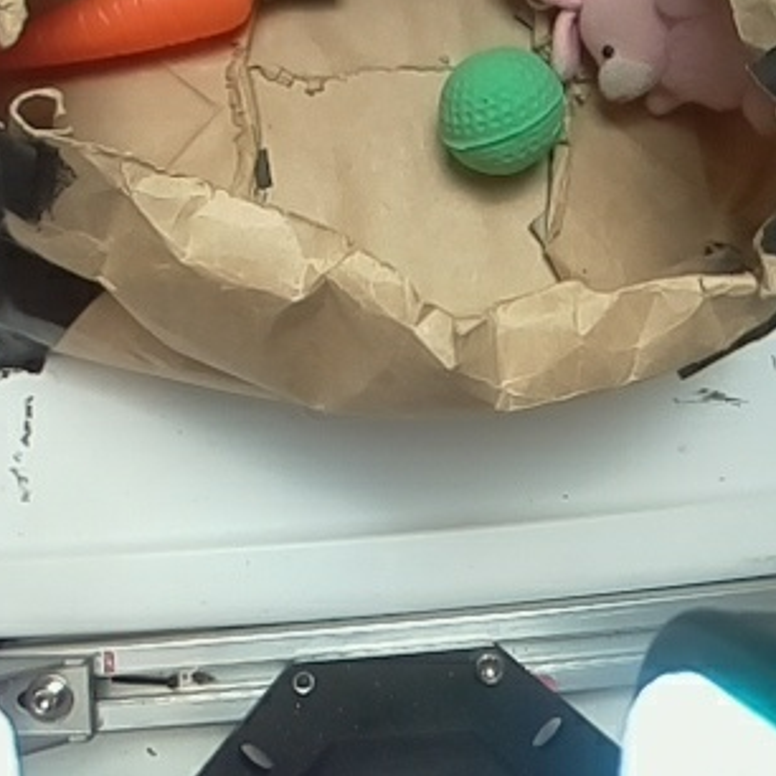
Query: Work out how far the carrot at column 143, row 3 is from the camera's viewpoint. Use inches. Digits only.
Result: 11.1
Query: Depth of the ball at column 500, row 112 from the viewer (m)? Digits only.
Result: 0.266
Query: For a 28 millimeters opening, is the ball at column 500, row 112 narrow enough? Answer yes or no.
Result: no
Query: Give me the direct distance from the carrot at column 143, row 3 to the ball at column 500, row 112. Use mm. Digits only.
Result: 126
